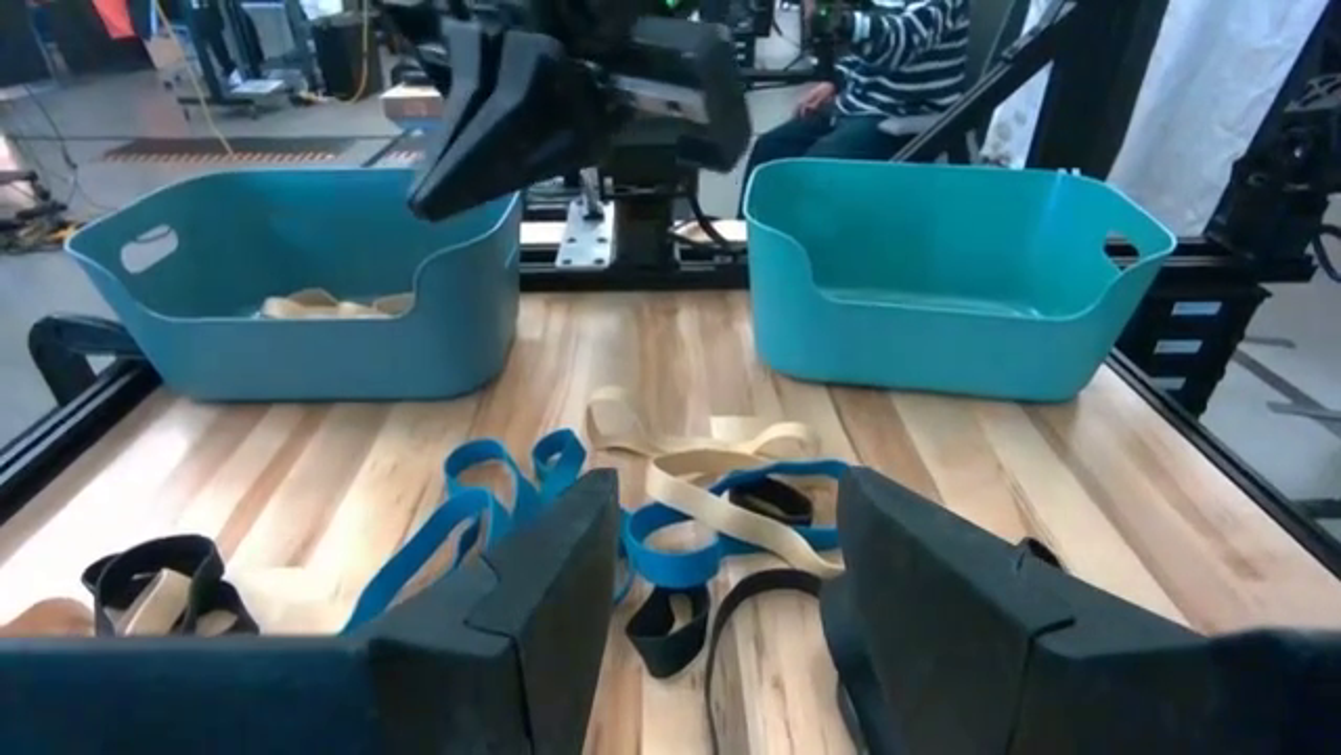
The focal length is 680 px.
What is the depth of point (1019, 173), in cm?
56.0
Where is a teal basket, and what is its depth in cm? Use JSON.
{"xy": [937, 284], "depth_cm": 62.2}
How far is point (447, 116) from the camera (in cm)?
26.9
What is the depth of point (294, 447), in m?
0.439
